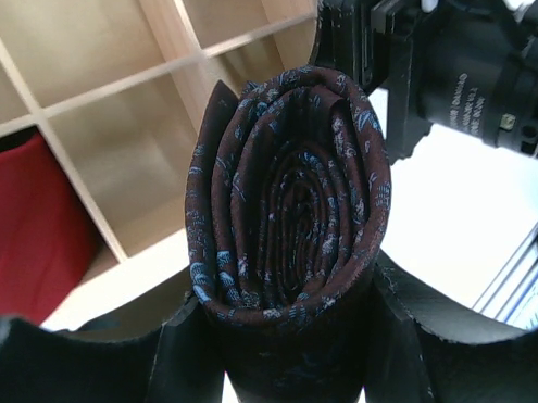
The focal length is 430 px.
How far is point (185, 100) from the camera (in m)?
0.245
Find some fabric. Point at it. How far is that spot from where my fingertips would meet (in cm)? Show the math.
Where the fingertips would meet: at (294, 243), depth: about 14.9 cm
Fabric: at (289, 188), depth: about 12.6 cm
Ahead = object depth - fingertip depth = 12.6 - 14.9 = -2.3 cm
Right of the fingertips: about -0.1 cm
Down from the fingertips: about -1.9 cm
Total distance = sqrt(ahead^2 + right^2 + down^2) = sqrt((-2.3)^2 + (-0.1)^2 + (-1.9)^2) = 3.0 cm
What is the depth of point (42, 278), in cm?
16.9
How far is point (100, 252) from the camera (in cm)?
20.1
